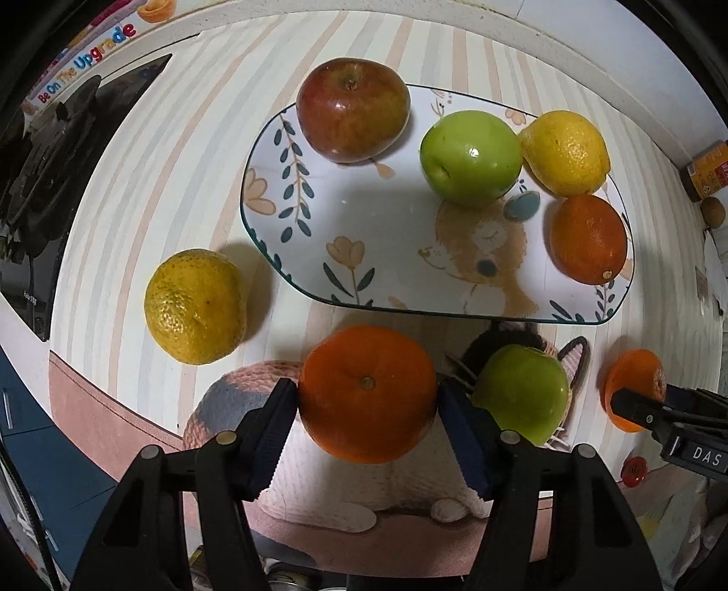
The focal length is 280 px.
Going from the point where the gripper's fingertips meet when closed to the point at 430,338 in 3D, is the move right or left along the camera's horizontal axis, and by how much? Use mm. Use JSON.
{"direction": "right", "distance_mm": 37}

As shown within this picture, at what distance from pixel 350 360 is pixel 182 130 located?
0.249 metres

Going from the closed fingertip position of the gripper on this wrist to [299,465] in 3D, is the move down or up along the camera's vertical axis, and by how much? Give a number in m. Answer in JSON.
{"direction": "down", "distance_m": 0.060}

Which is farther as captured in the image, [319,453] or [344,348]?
[319,453]

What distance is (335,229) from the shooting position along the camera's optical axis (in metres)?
0.154

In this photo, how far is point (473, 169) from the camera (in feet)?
0.376

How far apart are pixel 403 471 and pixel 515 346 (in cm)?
9.8

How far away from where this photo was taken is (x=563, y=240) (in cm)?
12.9

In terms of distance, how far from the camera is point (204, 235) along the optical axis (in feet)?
0.529

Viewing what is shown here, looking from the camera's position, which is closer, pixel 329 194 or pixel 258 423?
pixel 258 423

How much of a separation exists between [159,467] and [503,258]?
0.190 m

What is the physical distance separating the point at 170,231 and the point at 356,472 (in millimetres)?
206

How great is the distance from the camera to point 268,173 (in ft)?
0.471

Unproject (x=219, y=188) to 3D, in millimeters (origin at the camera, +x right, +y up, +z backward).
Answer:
(-104, 85, -165)

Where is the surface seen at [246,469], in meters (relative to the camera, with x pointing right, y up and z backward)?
(-0.032, -0.043, -0.061)

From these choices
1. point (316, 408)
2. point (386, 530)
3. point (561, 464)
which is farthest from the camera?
point (386, 530)

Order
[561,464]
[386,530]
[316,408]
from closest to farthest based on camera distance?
[561,464] < [316,408] < [386,530]

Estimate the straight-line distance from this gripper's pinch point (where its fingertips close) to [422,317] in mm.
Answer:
52

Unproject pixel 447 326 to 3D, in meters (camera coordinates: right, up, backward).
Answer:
(0.048, -0.010, -0.158)

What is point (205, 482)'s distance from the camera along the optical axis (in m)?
0.049

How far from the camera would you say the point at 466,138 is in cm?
10.9

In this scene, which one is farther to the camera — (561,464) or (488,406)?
(488,406)

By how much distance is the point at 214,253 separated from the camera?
123 millimetres

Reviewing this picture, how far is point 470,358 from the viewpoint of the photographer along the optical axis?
0.513 ft

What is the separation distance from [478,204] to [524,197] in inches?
2.17

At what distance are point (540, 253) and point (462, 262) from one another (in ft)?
0.198

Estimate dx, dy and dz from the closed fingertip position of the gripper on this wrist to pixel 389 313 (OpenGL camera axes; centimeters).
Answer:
(1.4, 3.2, -2.8)
